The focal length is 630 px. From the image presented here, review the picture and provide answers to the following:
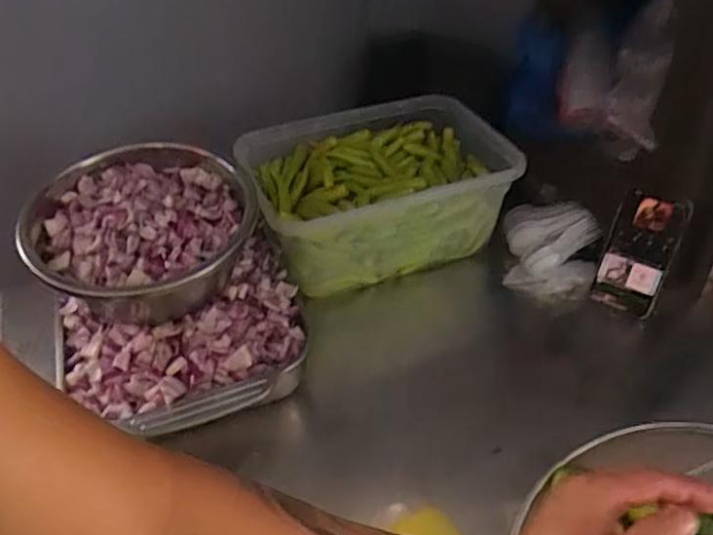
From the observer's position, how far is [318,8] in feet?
2.47

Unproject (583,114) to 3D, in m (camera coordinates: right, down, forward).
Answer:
(0.291, -0.195, 0.802)

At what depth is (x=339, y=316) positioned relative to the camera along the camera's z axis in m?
0.86

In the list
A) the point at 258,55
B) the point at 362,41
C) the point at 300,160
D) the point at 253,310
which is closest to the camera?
the point at 253,310

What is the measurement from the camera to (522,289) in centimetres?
85.1

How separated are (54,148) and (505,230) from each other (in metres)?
0.68

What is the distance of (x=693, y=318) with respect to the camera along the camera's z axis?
868 mm

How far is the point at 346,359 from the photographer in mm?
906

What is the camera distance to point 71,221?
69.1 centimetres

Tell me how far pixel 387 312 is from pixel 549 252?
0.24 metres

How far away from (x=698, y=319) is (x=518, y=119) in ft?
1.23

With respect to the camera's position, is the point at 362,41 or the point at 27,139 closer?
the point at 27,139

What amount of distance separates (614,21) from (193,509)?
0.87 m

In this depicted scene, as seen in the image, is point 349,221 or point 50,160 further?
point 50,160

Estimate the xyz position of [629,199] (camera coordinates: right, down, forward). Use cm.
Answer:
(33.7, -8.4, 77.4)

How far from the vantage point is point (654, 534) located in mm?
362

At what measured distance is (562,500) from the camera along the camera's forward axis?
400mm

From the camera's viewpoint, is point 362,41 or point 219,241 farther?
point 362,41

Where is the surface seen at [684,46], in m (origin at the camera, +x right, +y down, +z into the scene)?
(0.372, -0.251, 0.712)

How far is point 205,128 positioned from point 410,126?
1.002ft

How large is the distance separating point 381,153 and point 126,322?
408mm

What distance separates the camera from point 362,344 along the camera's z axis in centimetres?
90.5

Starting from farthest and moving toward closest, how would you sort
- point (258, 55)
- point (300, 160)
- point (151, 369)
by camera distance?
point (300, 160) → point (258, 55) → point (151, 369)
